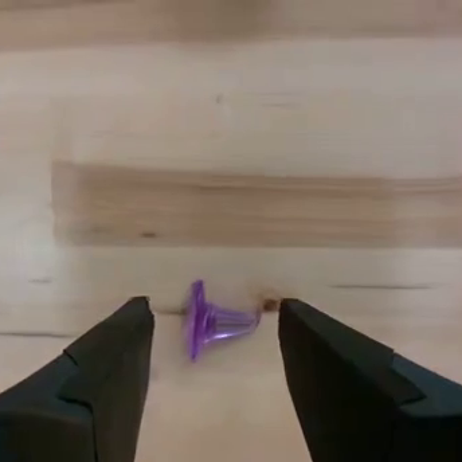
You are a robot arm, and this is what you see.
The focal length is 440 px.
Q: how far from the purple trinket at pixel (216, 324) are the gripper tips right now
A: 2.0 cm
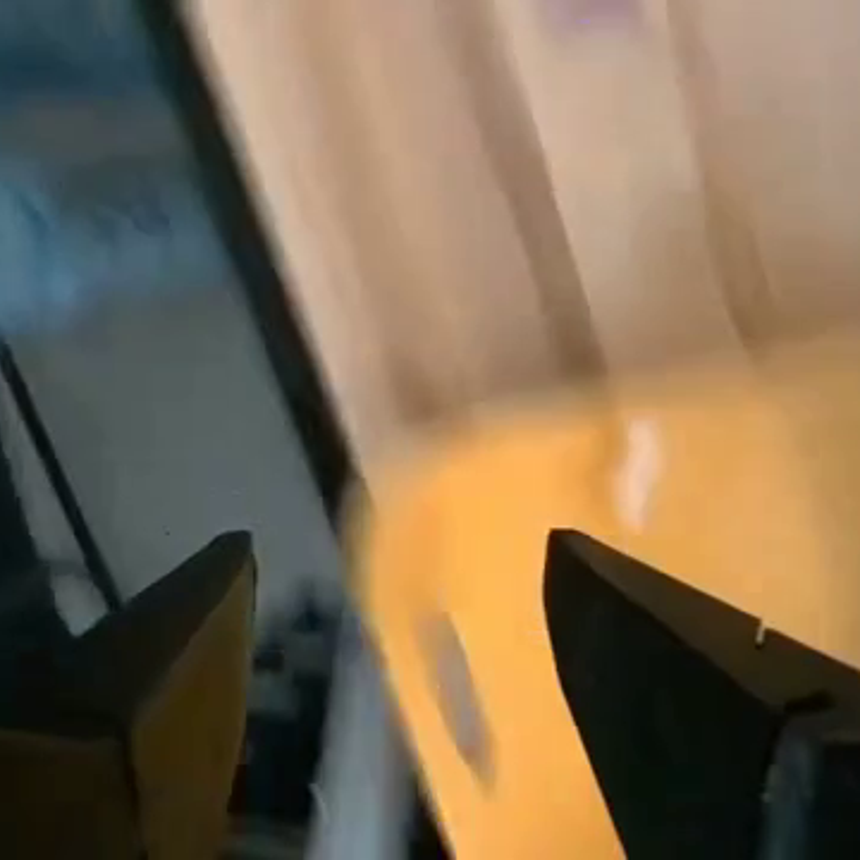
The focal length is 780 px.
Q: how far from the yellow bin at pixel (753, 526) are the gripper tips right now
A: 13.4 cm
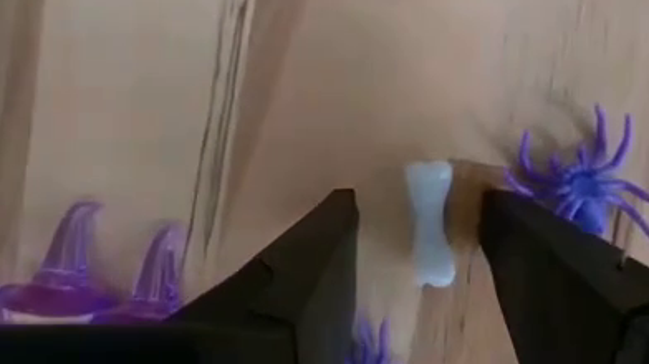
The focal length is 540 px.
Q: how far from the small white bone trinket at pixel (427, 224) are the gripper tips right now
A: 0.3 cm
